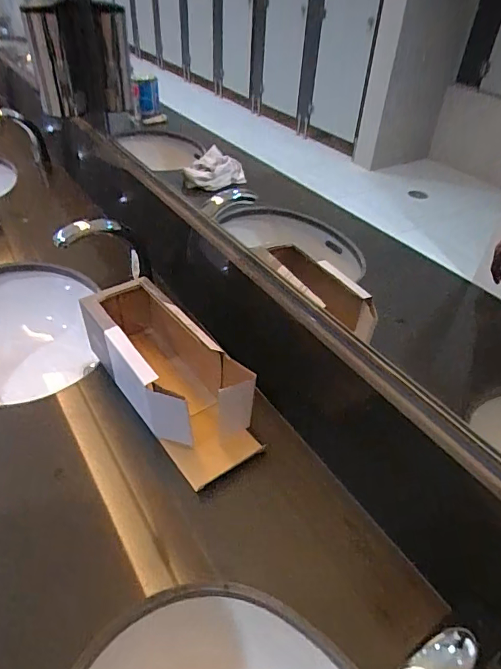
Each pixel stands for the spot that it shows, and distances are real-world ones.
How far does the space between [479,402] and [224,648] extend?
56.4 cm

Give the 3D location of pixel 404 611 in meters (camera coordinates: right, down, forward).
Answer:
(0.180, 0.324, 0.537)

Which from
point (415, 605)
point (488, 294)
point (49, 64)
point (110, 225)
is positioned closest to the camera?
point (415, 605)

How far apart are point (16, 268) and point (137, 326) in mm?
376

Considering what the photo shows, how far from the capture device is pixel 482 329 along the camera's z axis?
1.20m

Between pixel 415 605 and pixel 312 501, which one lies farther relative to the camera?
pixel 312 501

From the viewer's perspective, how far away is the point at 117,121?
5.652 feet

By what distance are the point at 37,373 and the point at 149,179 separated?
1.666 ft

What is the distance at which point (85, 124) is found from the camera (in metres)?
1.14

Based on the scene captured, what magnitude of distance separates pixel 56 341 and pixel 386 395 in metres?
0.81

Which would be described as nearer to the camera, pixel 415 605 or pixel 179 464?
pixel 415 605

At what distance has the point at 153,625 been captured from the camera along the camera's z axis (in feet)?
1.94

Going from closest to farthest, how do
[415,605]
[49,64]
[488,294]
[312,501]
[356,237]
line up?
1. [415,605]
2. [312,501]
3. [49,64]
4. [488,294]
5. [356,237]

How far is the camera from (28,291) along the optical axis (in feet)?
3.40

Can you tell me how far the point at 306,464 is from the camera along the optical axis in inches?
26.38

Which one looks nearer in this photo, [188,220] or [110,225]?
[188,220]

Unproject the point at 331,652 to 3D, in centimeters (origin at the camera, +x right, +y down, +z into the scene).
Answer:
(8.6, 33.7, 48.8)

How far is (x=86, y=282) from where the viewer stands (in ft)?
3.37

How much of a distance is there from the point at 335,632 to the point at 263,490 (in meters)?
0.19

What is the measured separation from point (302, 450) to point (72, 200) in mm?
1096

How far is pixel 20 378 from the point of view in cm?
102.3

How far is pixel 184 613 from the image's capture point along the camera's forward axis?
0.61 m

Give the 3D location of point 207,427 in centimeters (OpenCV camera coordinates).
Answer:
(-6.5, 14.0, 69.6)
